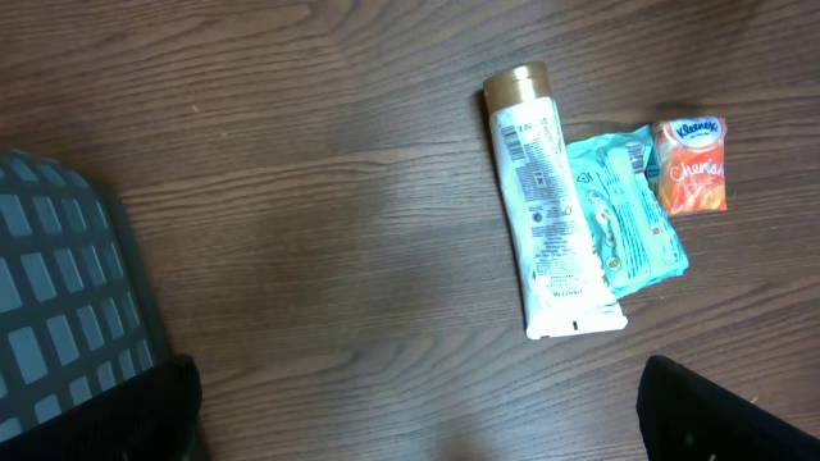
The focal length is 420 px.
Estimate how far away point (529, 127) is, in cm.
29.4
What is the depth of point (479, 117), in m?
0.338
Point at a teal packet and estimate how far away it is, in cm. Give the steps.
Location: (638, 247)
Edges: (606, 134), (650, 284)
Apparent size = sqrt((650 - 606)^2 + (284 - 134)^2) = 156 px
Actual size ≈ 12.2 cm
Distance from the camera = focal length * actual size / apparent size = 420 * 12.2 / 156 = 32.8 cm
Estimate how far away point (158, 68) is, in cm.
32.9
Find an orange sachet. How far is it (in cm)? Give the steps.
Location: (687, 181)
Edges: (686, 119), (686, 211)
Apparent size = 211 - 119 = 92 px
Actual size ≈ 7.0 cm
Distance from the camera = focal length * actual size / apparent size = 420 * 7.0 / 92 = 32.0 cm
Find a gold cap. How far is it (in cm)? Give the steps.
Location: (516, 85)
Edges: (486, 96), (545, 76)
Apparent size = sqrt((545 - 486)^2 + (96 - 76)^2) = 62 px
Actual size ≈ 4.4 cm
Distance from the camera = focal length * actual size / apparent size = 420 * 4.4 / 62 = 29.8 cm
